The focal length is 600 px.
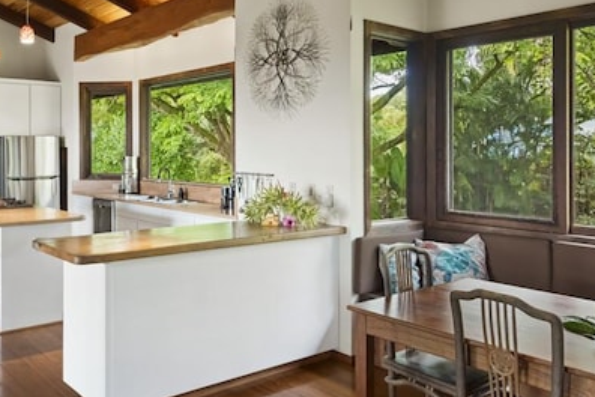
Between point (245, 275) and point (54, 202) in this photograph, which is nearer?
point (245, 275)

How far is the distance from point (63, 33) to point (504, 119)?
5.57 metres

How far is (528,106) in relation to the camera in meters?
4.07

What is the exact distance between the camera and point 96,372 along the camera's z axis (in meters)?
3.01

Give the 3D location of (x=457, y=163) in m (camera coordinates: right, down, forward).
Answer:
(1.14, -0.26, 4.44)

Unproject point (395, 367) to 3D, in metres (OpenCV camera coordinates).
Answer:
(0.42, 0.74, 2.74)

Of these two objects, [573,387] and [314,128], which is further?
[314,128]

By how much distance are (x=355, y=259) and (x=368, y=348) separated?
147 centimetres

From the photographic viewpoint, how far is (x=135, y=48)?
668 centimetres

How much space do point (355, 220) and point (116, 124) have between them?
419cm

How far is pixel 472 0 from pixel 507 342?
9.49 feet

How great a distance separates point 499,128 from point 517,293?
5.43 ft

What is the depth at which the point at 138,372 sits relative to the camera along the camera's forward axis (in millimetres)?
3071

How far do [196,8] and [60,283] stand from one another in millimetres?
2592

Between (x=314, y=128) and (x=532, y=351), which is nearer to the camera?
(x=532, y=351)

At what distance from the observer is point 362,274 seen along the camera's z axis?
4025 millimetres

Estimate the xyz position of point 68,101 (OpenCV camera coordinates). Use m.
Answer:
(-2.93, -1.24, 7.30)

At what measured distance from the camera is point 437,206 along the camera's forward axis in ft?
14.8

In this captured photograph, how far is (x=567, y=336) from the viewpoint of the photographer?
88.2 inches

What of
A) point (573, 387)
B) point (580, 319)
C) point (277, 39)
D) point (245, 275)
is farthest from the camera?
point (277, 39)

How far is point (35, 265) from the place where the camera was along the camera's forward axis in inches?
176

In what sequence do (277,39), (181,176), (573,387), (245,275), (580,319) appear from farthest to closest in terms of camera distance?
(181,176) → (277,39) → (245,275) → (580,319) → (573,387)

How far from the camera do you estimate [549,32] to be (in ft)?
12.8
